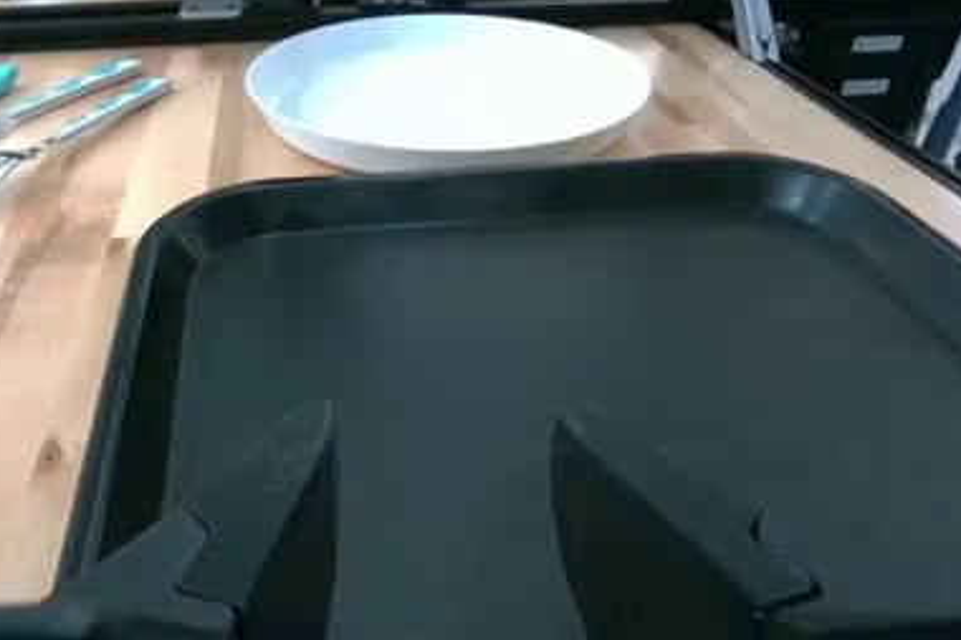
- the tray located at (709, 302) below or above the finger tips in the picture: Above.
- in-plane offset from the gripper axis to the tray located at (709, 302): 13 cm to the right, then 7 cm down.
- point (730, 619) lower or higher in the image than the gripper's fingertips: Lower.
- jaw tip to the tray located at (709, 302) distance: 27 cm.
